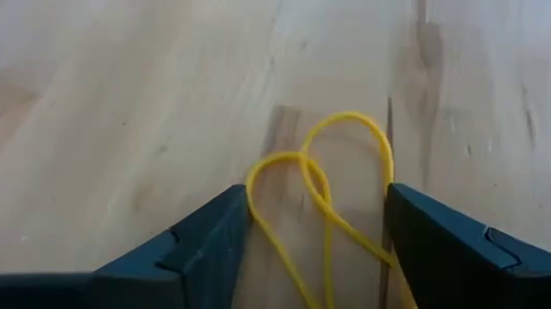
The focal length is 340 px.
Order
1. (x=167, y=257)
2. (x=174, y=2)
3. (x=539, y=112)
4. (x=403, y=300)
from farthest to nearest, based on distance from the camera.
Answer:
(x=174, y=2) → (x=539, y=112) → (x=403, y=300) → (x=167, y=257)

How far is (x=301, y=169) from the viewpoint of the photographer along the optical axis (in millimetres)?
113

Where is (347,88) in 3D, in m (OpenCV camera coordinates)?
(0.028, -0.026, 0.130)

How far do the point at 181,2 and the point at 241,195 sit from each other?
98 mm

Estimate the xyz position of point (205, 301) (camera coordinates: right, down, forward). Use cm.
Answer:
(-1.4, 2.9, 6.9)

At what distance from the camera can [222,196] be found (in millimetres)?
94

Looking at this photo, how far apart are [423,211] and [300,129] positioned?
0.052 metres

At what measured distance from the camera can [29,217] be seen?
0.104 m

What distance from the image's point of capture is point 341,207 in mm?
108

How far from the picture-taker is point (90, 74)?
0.424 feet

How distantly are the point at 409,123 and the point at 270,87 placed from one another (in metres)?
0.053

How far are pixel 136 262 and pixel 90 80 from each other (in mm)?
92

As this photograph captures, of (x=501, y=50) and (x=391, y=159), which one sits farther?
(x=501, y=50)

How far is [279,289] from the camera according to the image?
9.6cm

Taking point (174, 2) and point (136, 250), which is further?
point (174, 2)

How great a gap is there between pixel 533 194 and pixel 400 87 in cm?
5.9

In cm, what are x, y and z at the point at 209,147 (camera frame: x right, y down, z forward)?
(-2.2, -0.3, 11.7)

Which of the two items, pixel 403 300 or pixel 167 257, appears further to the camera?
pixel 403 300

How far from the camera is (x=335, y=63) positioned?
0.444ft

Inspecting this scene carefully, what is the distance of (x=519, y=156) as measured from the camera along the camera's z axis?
11.8 cm

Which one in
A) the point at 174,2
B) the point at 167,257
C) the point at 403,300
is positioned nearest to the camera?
the point at 167,257

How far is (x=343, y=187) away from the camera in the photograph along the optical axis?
0.111 m

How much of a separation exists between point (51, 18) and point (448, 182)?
0.544 feet
